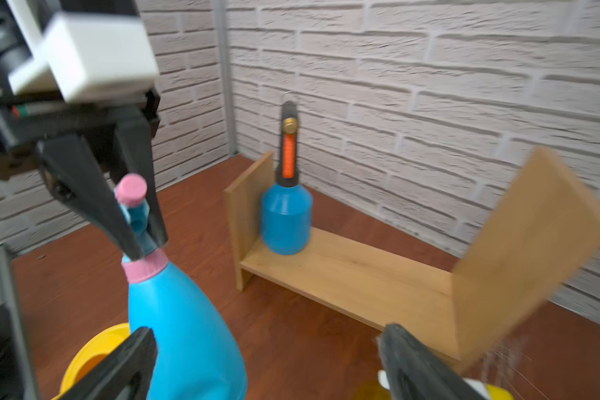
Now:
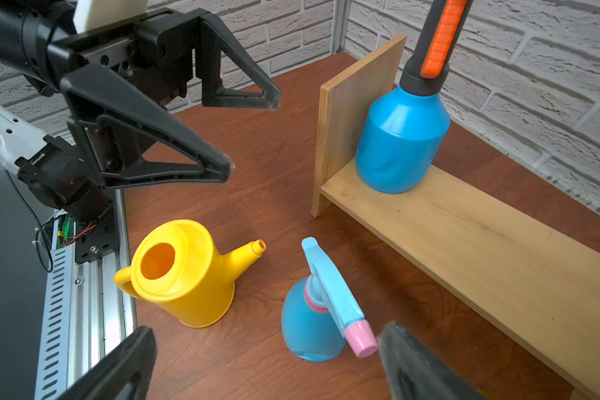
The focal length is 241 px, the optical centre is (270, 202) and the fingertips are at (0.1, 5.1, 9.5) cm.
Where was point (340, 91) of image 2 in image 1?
[238, 191]
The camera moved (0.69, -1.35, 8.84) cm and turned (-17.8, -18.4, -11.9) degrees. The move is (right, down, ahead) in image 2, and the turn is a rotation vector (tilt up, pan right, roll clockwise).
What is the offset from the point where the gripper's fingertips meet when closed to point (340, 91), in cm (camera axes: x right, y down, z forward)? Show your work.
Same point in image 1: (238, 191)
Lens distortion: small, but non-square pixels can throw off triangulation
Estimated depth ≈ 27.3 cm
Right of the camera ≈ 7.9 cm
Down from the camera ≈ -11.7 cm
Offset = (right, down, depth) − fingertips = (7.9, -11.7, 27.3) − (0.1, 5.1, 9.5) = (7.8, -16.8, 17.8) cm
Between the fingers? no
